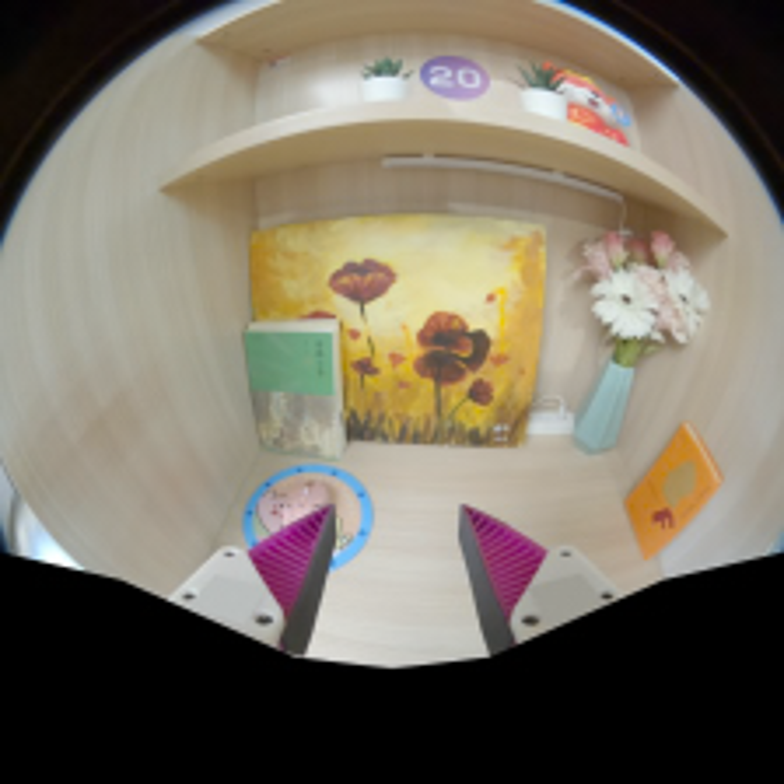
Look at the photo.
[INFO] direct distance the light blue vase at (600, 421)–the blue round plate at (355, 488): 44.7 cm
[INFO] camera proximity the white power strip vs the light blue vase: The light blue vase
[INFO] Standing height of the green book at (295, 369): 23.4 cm
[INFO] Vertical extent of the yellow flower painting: 38.1 cm
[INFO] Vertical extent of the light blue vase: 19.0 cm
